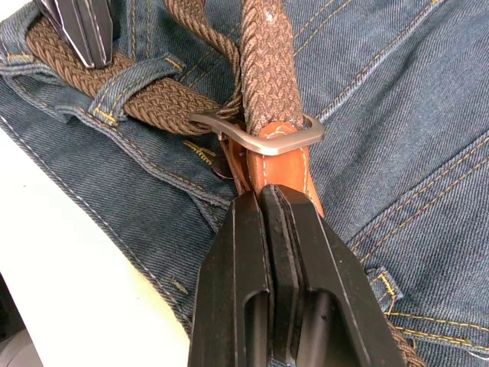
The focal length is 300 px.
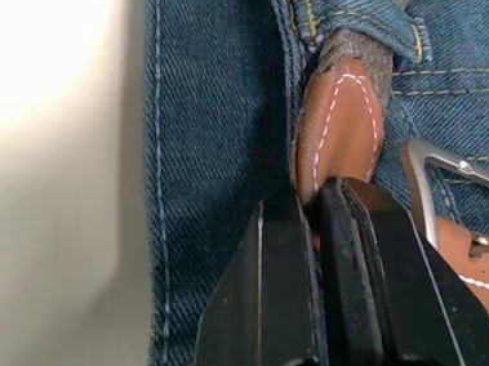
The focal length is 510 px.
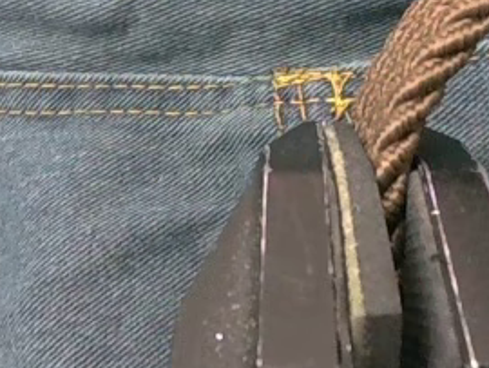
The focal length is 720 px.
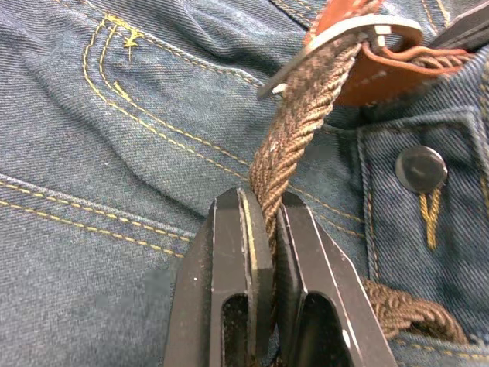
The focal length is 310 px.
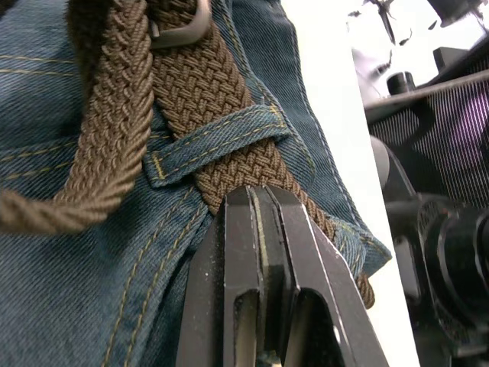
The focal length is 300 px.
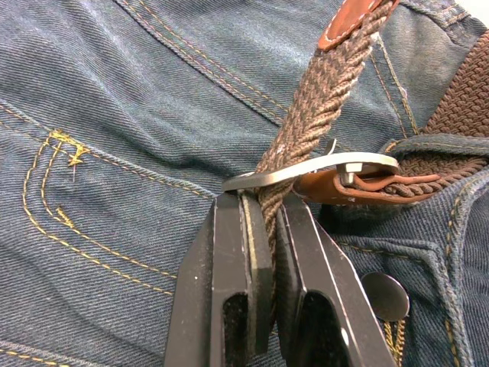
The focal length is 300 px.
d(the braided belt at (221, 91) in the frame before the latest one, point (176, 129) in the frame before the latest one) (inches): 0.8
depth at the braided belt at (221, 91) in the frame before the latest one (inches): 4.1
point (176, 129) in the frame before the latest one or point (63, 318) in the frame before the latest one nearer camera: point (63, 318) in the frame before the latest one
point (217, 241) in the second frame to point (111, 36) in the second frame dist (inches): 2.4
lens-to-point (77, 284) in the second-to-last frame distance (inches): 3.2
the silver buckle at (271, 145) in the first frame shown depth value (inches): 3.4
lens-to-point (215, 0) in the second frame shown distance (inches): 4.7
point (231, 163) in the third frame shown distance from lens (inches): 6.0
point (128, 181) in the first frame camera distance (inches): 5.5
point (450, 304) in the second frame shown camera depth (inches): 2.4
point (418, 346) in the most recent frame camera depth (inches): 3.2
